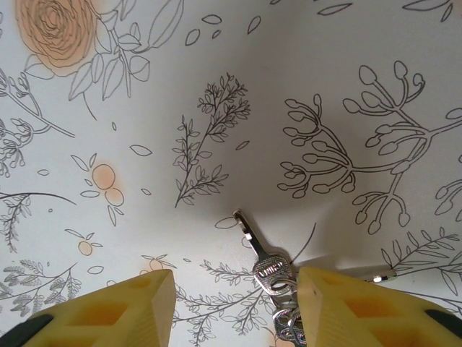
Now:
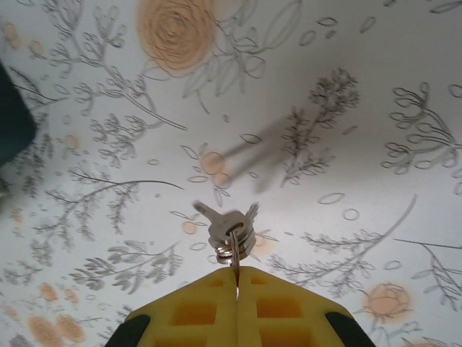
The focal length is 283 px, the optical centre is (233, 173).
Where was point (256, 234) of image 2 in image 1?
[153, 259]
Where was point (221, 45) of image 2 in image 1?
[103, 41]
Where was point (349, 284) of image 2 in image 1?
[252, 320]
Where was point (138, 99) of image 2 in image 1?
[23, 99]
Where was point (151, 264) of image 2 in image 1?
[50, 287]
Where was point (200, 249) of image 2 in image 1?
[98, 272]
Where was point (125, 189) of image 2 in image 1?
[16, 202]
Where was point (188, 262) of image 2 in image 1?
[86, 286]
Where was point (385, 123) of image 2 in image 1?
[279, 139]
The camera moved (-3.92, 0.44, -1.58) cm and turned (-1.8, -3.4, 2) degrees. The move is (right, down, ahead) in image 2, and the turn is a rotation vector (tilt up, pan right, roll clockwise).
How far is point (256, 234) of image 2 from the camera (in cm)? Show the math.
Match in image 1: (153, 259)
Lens distortion: small
With the camera's turn undone = (153, 259) rotated by (1.8, 3.4, -2) degrees = (174, 251)
Shift in x = 174 - 256 = -82 px
Pixels from centre = 174 - 233 = -59 px
Depth = (focal length × move right - pixels from centre × move ahead) / shift = (283 × (-3.92) - (-59) × (-1.58)) / (-82) = (-1109.36 - 93.22) / (-82) = -1202.58 / (-82) = 14.7 cm
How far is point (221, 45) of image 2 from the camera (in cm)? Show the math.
Match in image 1: (103, 41)
Lens distortion: small
With the camera's turn undone = (103, 41) rotated by (1.8, 3.4, -2) degrees = (116, 38)
Shift in x = 116 - 221 = -105 px
Pixels from centre = 116 - 233 = -117 px
Depth = (focal length × move right - pixels from centre × move ahead) / shift = (283 × (-3.92) - (-117) × (-1.58)) / (-105) = (-1109.36 - 184.86) / (-105) = -1294.22 / (-105) = 12.3 cm
